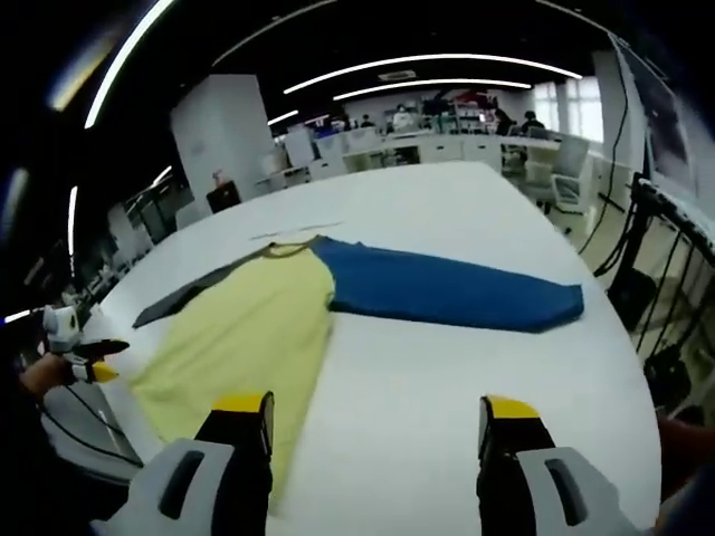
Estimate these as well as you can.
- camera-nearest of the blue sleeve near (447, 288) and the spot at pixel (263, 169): the blue sleeve near (447, 288)
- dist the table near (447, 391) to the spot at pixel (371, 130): 2508 mm
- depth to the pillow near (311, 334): not in frame
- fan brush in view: no
